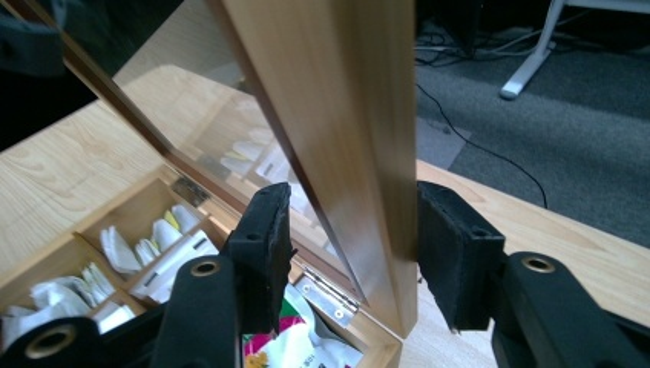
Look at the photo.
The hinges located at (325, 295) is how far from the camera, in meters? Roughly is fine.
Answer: 0.19 metres from the camera.
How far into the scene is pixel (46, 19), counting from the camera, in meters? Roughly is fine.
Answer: That's 0.19 metres.
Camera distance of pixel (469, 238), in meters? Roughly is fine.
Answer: 0.07 metres from the camera.
